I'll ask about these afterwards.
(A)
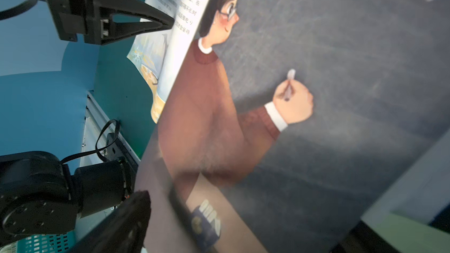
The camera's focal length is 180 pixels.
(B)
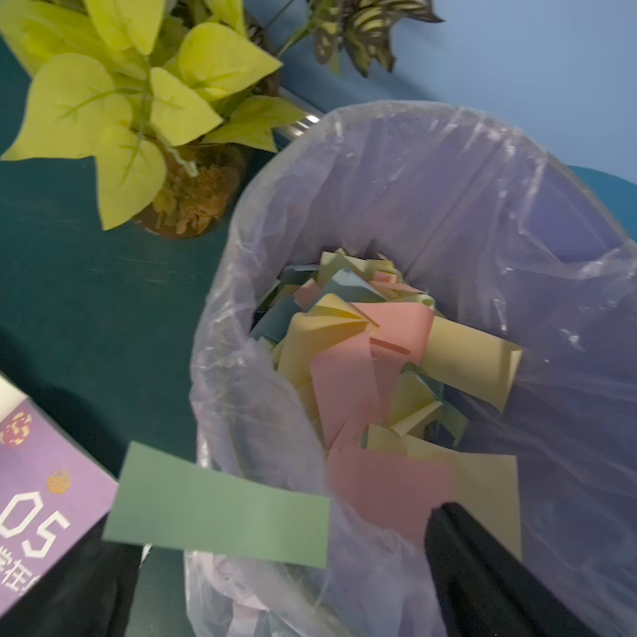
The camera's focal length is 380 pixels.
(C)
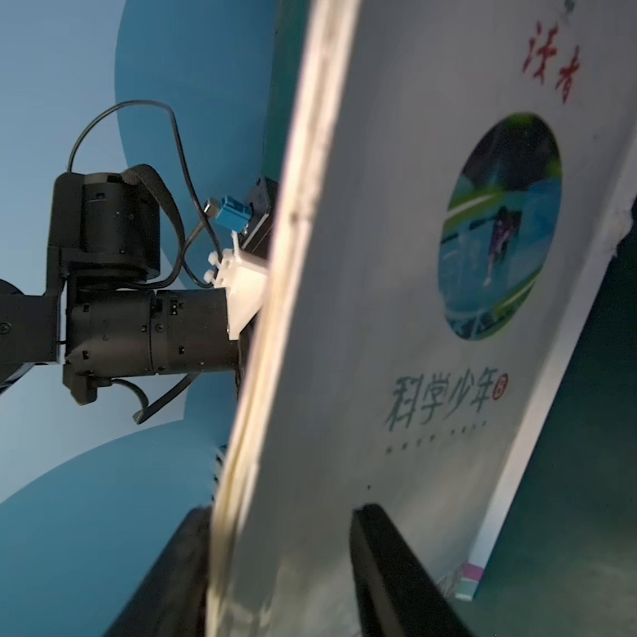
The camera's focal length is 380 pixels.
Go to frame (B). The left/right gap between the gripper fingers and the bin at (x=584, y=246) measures 7.1 inches right.
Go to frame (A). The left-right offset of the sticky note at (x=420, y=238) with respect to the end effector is 3.6 inches right.
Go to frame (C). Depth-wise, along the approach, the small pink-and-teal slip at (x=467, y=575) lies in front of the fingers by 2.7 inches.
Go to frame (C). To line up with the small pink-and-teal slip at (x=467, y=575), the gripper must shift right.
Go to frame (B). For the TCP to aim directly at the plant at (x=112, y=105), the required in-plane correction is 3.4 inches left and 3.7 inches up.
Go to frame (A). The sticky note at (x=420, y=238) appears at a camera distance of 3.4 inches.
